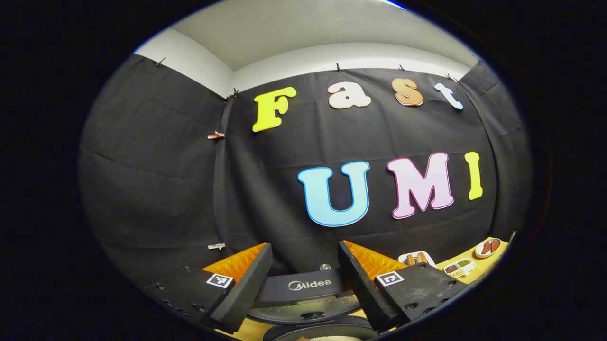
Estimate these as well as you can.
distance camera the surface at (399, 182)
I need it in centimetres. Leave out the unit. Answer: 56.5
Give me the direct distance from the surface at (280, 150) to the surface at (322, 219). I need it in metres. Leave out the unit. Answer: 0.427
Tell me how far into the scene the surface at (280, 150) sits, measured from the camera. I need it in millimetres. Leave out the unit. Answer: 749
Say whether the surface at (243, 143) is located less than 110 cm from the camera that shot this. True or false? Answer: True
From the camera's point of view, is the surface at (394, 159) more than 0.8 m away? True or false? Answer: False
